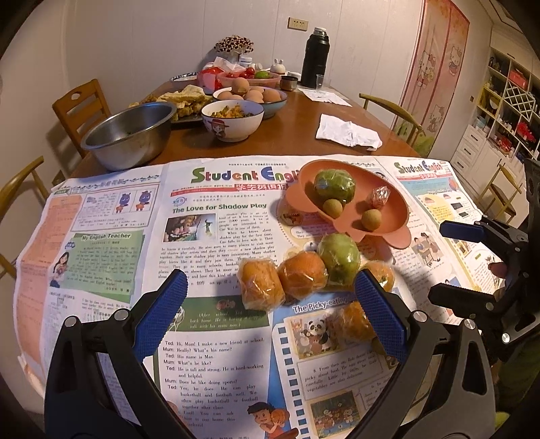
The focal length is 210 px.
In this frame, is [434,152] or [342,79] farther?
[434,152]

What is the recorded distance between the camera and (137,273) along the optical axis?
0.568 ft

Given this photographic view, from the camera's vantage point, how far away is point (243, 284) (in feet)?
0.489

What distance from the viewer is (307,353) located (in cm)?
14.2

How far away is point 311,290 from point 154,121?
406 millimetres

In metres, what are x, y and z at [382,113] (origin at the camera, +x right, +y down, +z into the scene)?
(0.935, -0.853, 1.396)

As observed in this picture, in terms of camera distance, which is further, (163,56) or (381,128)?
(163,56)

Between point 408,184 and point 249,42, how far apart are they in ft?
3.170

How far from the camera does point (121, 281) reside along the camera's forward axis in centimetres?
16.4

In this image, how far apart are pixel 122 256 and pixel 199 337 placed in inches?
4.85

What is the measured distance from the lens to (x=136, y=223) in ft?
0.705

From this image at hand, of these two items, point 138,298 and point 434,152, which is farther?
point 434,152

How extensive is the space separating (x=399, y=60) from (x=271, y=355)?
6.074 feet

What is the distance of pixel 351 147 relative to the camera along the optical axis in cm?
39.5

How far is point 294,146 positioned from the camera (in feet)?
1.205

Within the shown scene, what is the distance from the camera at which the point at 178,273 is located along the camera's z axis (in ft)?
0.332

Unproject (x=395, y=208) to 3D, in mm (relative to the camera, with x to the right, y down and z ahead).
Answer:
(176, -11, 253)

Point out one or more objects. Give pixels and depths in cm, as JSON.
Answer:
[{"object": "wrapped green fruit", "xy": [334, 184], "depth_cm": 23.8}, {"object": "orange plate", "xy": [388, 216], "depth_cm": 25.1}, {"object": "black thermos", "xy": [316, 57], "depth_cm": 67.2}, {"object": "steel bowl", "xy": [130, 135], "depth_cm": 22.9}, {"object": "red wrapped fruit", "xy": [380, 197], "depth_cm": 24.0}]
